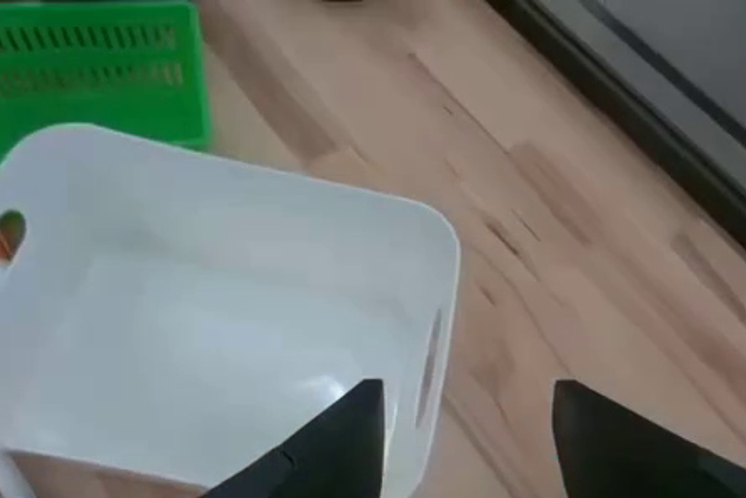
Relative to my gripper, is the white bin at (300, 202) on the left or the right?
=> left
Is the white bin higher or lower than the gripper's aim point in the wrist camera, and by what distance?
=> 0.012 m up
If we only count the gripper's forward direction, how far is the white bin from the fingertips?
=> 0.151 m
